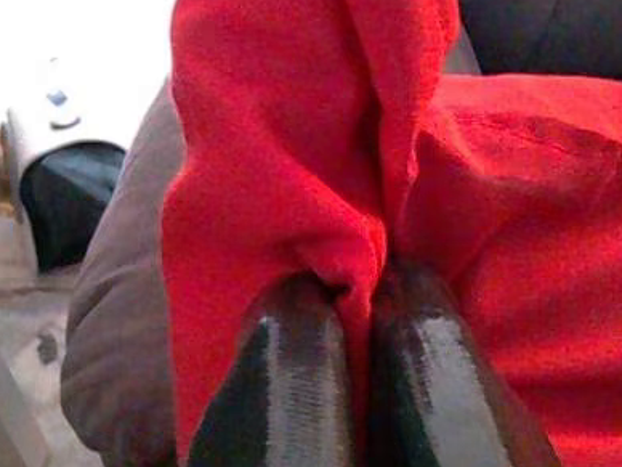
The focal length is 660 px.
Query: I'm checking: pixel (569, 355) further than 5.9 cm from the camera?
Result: Yes
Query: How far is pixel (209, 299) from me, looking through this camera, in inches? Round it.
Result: That's 4 in.
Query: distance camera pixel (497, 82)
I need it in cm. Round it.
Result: Depth: 11 cm.
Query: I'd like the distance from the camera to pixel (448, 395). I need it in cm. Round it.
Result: Estimated at 6 cm.
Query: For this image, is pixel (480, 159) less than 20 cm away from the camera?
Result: Yes
